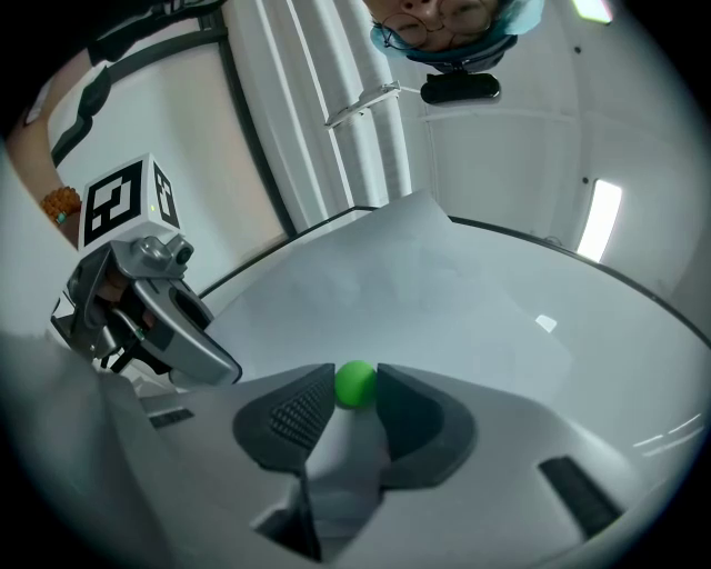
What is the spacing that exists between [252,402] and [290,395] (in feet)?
0.055

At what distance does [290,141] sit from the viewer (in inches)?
29.24

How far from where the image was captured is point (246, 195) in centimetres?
96.8

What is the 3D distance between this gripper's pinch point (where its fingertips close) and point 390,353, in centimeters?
3.7

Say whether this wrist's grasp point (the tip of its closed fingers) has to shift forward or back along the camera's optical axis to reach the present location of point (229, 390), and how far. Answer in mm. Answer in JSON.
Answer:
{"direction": "back", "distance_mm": 52}

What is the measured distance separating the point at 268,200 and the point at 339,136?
707 millimetres

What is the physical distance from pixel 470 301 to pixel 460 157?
6.004 ft

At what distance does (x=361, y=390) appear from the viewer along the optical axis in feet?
0.336

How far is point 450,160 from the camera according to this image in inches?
48.91

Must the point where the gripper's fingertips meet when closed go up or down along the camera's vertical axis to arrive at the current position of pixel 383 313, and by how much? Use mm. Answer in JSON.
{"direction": "up", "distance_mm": 24}

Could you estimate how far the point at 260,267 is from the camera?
0.990 feet

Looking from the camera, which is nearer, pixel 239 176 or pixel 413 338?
pixel 413 338

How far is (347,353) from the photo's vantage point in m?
0.132

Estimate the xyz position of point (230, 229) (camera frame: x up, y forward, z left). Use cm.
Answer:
(36.6, 98.6, 87.1)

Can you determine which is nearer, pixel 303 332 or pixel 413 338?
pixel 413 338

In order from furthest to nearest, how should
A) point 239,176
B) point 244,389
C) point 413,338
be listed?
1. point 239,176
2. point 413,338
3. point 244,389

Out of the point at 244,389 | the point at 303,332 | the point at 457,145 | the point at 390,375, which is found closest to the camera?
the point at 244,389

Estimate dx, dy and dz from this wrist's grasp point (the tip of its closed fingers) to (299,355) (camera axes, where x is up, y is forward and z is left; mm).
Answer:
(-12, 31, 43)

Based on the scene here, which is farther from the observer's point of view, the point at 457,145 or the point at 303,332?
the point at 457,145

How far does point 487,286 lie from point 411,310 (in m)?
0.084

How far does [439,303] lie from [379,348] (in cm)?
6.8

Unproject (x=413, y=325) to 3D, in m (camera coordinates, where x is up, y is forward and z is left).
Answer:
(-0.036, 0.135, -0.049)

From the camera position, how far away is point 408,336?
0.129 metres

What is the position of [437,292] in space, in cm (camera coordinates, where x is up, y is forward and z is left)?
(-1.0, 15.3, -7.9)

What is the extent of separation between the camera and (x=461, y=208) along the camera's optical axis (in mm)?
1574

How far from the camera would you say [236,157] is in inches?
32.53

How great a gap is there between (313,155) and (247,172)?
19.58 inches
